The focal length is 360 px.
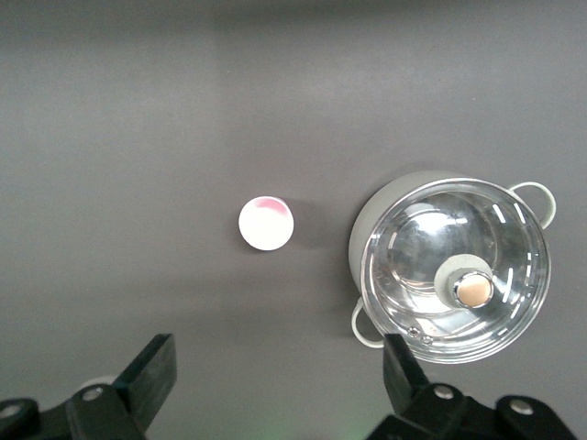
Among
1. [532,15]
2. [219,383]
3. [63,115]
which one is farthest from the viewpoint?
[219,383]

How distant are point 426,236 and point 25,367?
0.734m

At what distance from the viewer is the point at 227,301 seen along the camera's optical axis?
0.608m

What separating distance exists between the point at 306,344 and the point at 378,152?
0.346 m

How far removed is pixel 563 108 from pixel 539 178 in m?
0.108

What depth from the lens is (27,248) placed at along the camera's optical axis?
60.2 cm

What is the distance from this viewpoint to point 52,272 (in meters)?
0.608

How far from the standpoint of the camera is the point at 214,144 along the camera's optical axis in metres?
0.562

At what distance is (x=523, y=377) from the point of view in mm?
615

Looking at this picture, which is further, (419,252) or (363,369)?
(363,369)

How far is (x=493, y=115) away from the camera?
0.540 m

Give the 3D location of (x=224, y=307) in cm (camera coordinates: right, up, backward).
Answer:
(-12.3, -14.8, -61.0)

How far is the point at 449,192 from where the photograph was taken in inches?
18.84

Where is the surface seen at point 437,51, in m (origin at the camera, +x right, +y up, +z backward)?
(0.211, 0.254, -0.528)

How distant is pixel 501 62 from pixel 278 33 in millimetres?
337

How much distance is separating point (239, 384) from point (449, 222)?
45.3cm

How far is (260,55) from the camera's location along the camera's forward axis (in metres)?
0.536

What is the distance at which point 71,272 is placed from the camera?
60.7 centimetres

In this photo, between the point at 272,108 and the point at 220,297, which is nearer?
the point at 272,108

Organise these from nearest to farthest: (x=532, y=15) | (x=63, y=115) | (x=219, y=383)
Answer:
(x=532, y=15) < (x=63, y=115) < (x=219, y=383)

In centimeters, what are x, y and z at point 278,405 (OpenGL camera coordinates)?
(-3.2, -33.5, -64.1)

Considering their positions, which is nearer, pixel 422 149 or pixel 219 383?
pixel 422 149

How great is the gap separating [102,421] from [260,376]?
585 millimetres
